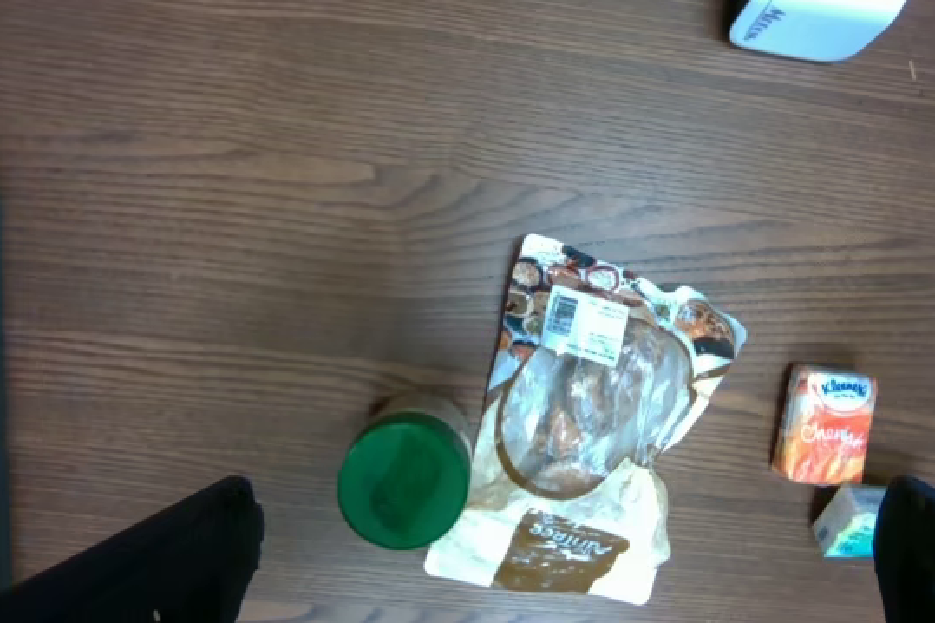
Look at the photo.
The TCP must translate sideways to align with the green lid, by 67 mm to the left.
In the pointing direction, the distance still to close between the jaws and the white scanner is 316 mm.
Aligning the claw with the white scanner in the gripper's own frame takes 171 mm to the right and 77 mm up.
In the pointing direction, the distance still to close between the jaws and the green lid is 143 mm.
